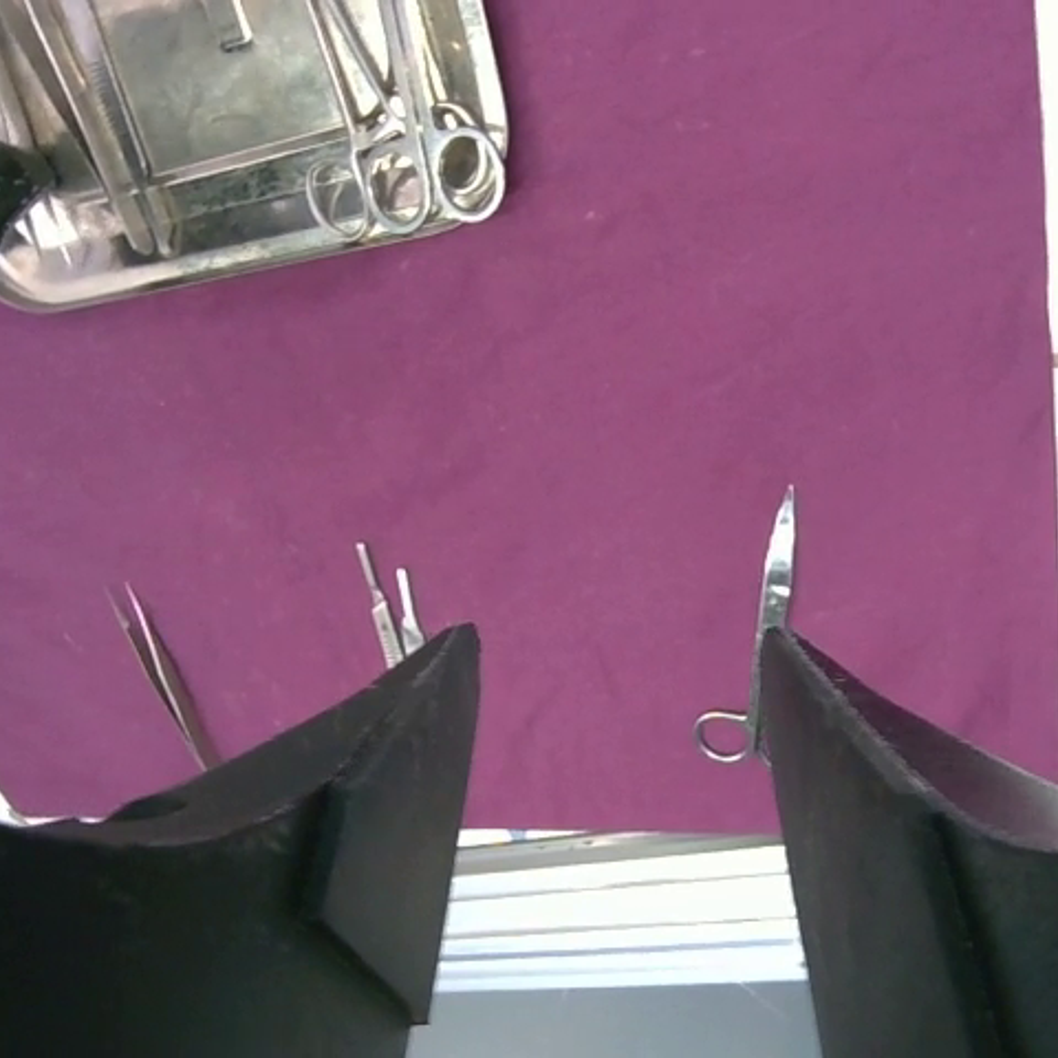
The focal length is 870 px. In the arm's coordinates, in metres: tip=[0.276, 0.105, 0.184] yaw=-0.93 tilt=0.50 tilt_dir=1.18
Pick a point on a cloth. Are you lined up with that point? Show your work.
Cloth: pixel (752, 276)
Where the gripper would land: (758, 383)
Offset right in the image ≈ -0.004 m
Offset up in the image ≈ 0.035 m
Image right, in the arm's axes = (cos(yaw), sin(yaw)) = (cos(-0.93), sin(-0.93)) = (0.598, -0.802)
Image up, in the arm's axes = (-sin(yaw), cos(yaw)) = (0.802, 0.598)
Move = offset right · image right + offset up · image up = -0.004 · (0.598, -0.802) + 0.035 · (0.802, 0.598) = (0.026, 0.024) m
Goal = tip + move = (0.276, 0.105) + (0.026, 0.024) = (0.302, 0.129) m
Length of the move = √(0.026² + 0.024²) = 0.035 m
Lined up (within 0.02 m)? 0.035 ≥ 0.02, so no
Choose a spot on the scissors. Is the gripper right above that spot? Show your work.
Scissors: pixel (776, 585)
Where the gripper would land: (758, 383)
Offset right in the image ≈ 0.012 m
Offset up in the image ≈ -0.079 m
Image right, in the arm's axes = (cos(yaw), sin(yaw)) = (cos(-0.93), sin(-0.93)) = (0.598, -0.802)
Image up, in the arm's axes = (-sin(yaw), cos(yaw)) = (0.802, 0.598)
Move = offset right · image right + offset up · image up = 0.012 · (0.598, -0.802) + (-0.079) · (0.802, 0.598) = (-0.056, -0.057) m
Goal = tip + move = (0.276, 0.105) + (-0.056, -0.057) = (0.220, 0.048) m
Length of the move = √((-0.056)² + (-0.057)²) = 0.080 m
Lined up (within 0.02 m)? 0.080 ≥ 0.02, so no
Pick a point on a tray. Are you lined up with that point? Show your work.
Tray: pixel (208, 115)
Where the gripper would land: (758, 383)
Offset right in the image ≈ -0.199 m
Offset up in the image ≈ 0.085 m
Image right, in the arm's axes = (cos(yaw), sin(yaw)) = (cos(-0.93), sin(-0.93)) = (0.598, -0.802)
Image up, in the arm's axes = (-sin(yaw), cos(yaw)) = (0.802, 0.598)
Move = offset right · image right + offset up · image up = -0.199 · (0.598, -0.802) + 0.085 · (0.802, 0.598) = (-0.051, 0.210) m
Goal = tip + move = (0.276, 0.105) + (-0.051, 0.210) = (0.225, 0.315) m
Length of the move = √((-0.051)² + 0.210²) = 0.216 m
Lined up (within 0.02 m)? 0.216 ≥ 0.02, so no
